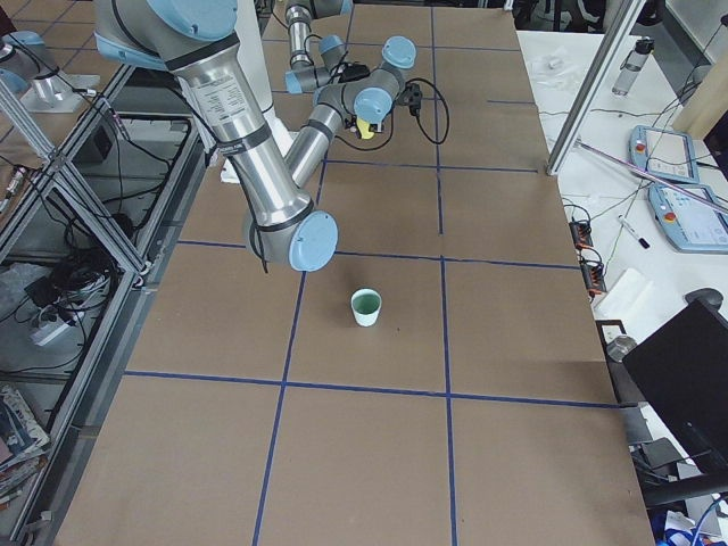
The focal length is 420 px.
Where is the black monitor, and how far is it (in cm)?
(678, 373), 84.1 cm
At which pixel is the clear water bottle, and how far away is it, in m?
(635, 60), 1.810 m
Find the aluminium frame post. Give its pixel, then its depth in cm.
(625, 19), 101.6 cm
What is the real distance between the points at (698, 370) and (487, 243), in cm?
60.6
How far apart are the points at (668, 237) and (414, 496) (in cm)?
119.1
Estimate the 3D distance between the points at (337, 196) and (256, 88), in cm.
39.8
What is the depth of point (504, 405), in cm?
99.5
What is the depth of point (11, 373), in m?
1.78
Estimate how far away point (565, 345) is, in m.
1.08
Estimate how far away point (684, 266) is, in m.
1.35
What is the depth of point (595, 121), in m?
1.78
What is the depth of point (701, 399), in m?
0.81
